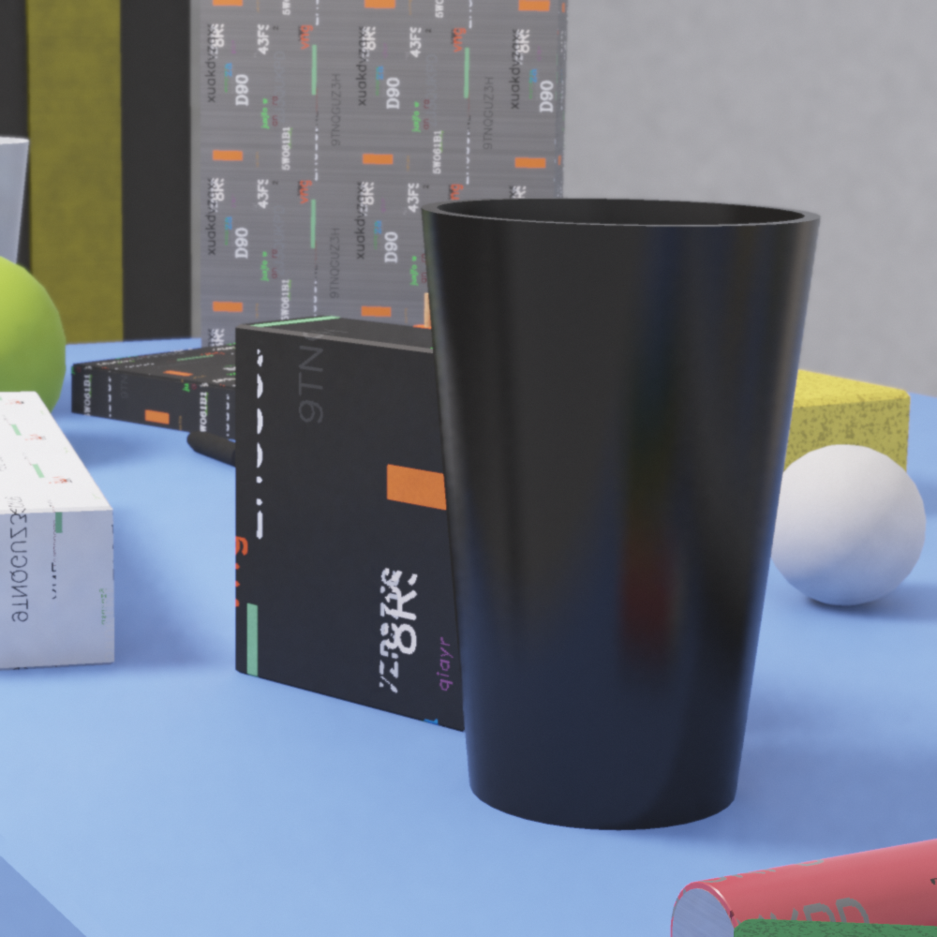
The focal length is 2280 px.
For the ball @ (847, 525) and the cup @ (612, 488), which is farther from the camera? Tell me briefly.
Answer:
The farther one is the ball.
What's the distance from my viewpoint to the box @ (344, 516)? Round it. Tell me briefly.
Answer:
50 centimeters from the camera.
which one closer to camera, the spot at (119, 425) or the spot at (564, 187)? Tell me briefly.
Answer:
That's the spot at (119, 425).
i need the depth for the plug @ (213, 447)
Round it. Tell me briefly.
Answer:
The plug @ (213, 447) sits about 80 centimeters away.
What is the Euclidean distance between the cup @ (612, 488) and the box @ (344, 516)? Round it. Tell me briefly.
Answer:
Around 11 centimeters.
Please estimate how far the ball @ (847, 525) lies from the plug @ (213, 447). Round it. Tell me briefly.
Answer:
Somewhere around 28 centimeters.
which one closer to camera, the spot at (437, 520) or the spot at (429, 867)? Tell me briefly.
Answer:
The spot at (429, 867) sits closer.
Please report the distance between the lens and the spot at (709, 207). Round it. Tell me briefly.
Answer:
Somewhere near 46 centimeters.
